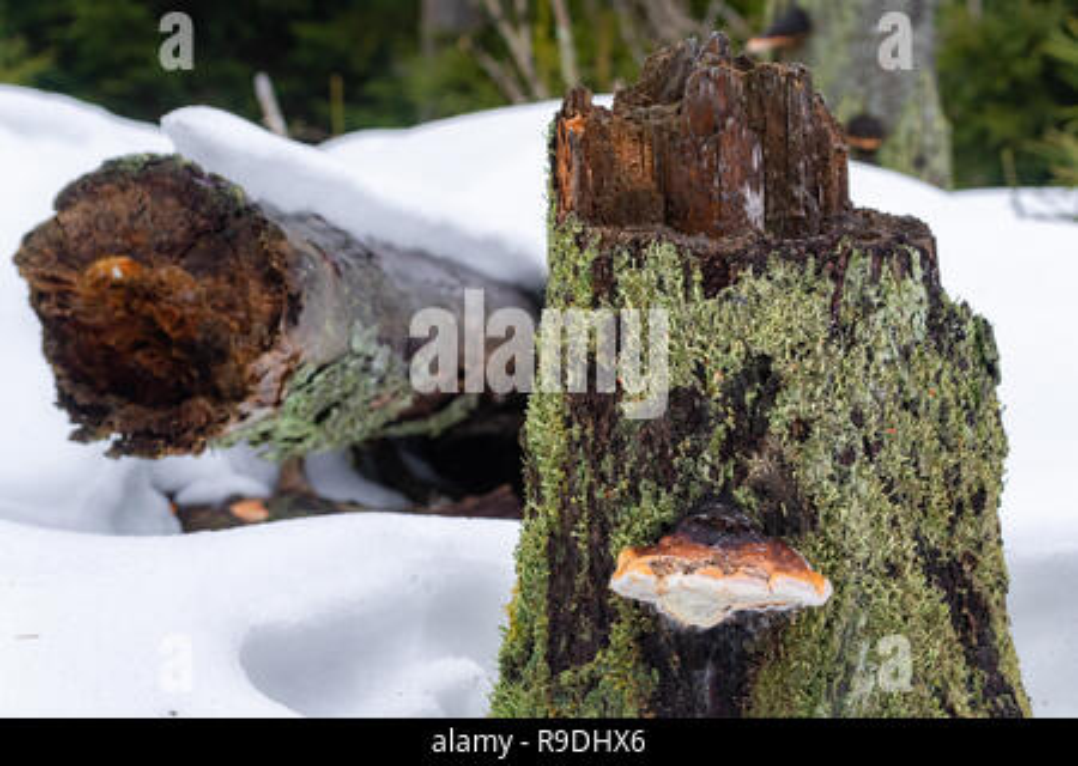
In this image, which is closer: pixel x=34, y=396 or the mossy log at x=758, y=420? It looks like the mossy log at x=758, y=420 is nearer.
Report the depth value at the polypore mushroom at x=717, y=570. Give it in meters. Close to 0.976 m.
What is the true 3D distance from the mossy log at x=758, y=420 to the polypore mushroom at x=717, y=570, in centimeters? Just about 12.6 cm.
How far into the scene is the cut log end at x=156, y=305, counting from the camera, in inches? Estimated at 55.3 in.
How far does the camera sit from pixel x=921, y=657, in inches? Somewhere near 42.3 in.
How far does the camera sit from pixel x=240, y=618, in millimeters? Estimated at 1217 mm.
